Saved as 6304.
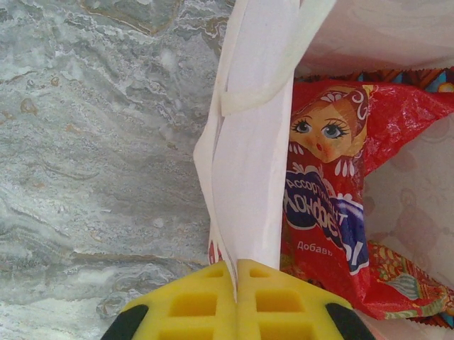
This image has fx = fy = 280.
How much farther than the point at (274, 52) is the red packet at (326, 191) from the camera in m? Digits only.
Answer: 0.079
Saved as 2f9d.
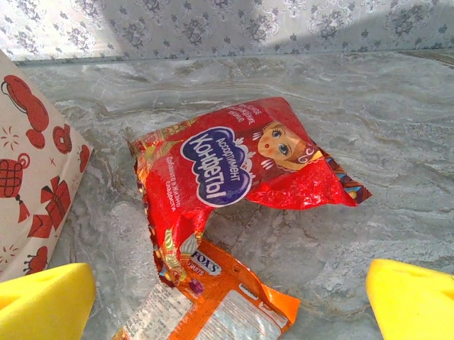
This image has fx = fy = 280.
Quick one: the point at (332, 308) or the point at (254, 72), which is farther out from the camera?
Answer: point at (254, 72)
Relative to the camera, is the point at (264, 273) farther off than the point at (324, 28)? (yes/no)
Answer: no
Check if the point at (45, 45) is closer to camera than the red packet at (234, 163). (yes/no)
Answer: no
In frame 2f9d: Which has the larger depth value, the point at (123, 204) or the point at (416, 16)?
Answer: point at (416, 16)
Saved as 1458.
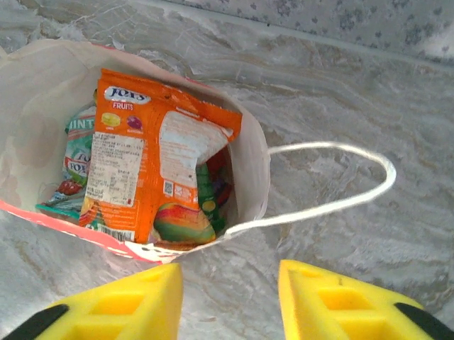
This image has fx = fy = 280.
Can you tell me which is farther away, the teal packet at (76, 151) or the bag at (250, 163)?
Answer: teal packet
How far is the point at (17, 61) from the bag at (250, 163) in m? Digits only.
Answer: 0.204
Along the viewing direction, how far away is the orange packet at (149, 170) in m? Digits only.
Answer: 0.237
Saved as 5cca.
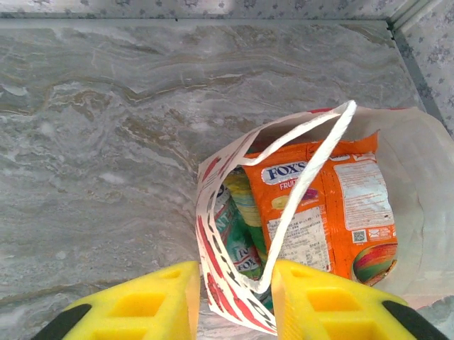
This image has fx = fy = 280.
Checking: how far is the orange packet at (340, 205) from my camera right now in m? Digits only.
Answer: 0.235
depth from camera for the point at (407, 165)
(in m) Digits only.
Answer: 0.273
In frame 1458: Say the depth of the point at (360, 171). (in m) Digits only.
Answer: 0.447
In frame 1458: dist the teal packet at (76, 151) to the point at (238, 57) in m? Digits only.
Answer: 0.337
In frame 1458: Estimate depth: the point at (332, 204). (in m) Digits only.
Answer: 0.431
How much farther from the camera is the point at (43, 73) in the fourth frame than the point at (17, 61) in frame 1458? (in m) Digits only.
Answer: 0.180
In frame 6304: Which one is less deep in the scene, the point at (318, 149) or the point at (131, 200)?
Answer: point at (318, 149)
